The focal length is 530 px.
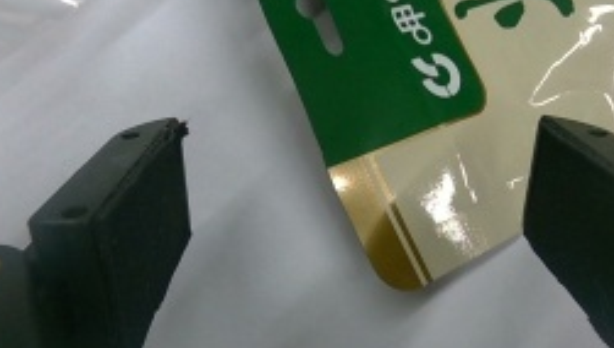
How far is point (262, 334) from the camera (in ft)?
0.361

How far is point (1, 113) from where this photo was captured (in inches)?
4.63

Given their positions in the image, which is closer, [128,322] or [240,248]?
[128,322]

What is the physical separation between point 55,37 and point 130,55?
17 millimetres

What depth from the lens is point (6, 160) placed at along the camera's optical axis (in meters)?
0.115

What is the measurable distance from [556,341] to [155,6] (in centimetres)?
12.1

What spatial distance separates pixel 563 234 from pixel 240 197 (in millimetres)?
65

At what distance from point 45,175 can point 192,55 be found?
0.042 m

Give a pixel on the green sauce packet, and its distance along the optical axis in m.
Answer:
[490, 40], 0.133 m

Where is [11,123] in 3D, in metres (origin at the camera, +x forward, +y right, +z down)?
(0.117, -0.064, -0.011)

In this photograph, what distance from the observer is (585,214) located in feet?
0.278

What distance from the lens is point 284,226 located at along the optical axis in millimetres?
117

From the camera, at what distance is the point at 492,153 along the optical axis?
4.97 inches

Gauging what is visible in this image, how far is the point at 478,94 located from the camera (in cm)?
12.7

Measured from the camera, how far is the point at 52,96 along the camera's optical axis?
0.394ft

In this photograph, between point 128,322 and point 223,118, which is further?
point 223,118

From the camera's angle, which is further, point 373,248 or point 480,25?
point 480,25

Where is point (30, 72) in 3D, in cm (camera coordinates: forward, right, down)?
(12.1, -6.2, -2.3)
